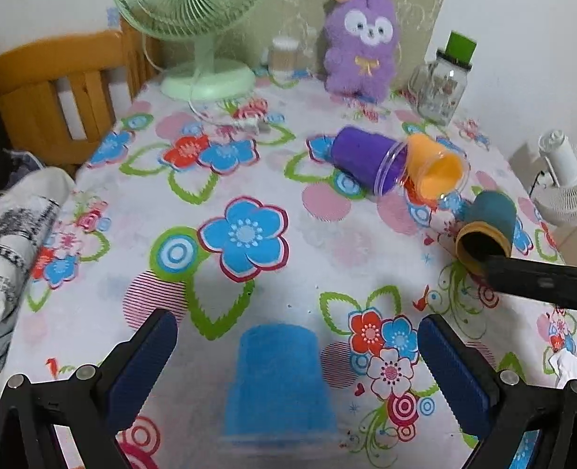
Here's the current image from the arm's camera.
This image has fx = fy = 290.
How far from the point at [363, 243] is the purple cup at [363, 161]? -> 8.8 cm
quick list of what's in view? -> Blue, purple, orange and teal cups, a purple plush toy, a green fan, a jar with a green lid, a wooden chair and a table with a floral cover.
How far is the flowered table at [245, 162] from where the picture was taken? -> 33.4 cm
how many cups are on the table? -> There are four cups on the table.
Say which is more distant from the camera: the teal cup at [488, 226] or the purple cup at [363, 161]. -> the purple cup
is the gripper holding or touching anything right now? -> No, the gripper is open and not holding anything.
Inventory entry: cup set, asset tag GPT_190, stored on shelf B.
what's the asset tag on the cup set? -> The cup set's asset tag is GPT_190.
